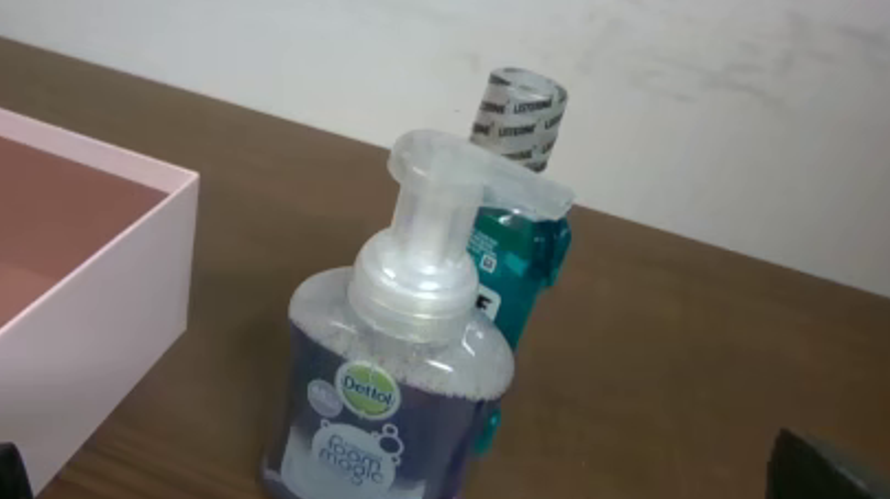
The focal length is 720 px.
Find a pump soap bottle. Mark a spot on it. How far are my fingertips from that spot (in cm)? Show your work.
Where the fingertips would meet: pixel (370, 483), depth ≈ 9.5 cm
Pump soap bottle: pixel (405, 366), depth ≈ 23.7 cm
Ahead = object depth - fingertip depth = 23.7 - 9.5 = 14.2 cm
Right of the fingertips ≈ 1.1 cm
Down from the fingertips ≈ 1.3 cm
Straight-line distance = sqrt(ahead^2 + right^2 + down^2) = sqrt(14.2^2 + 1.1^2 + 1.3^2) = 14.3 cm
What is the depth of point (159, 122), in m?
0.597
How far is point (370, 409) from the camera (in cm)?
24.5
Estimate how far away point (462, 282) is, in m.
0.236
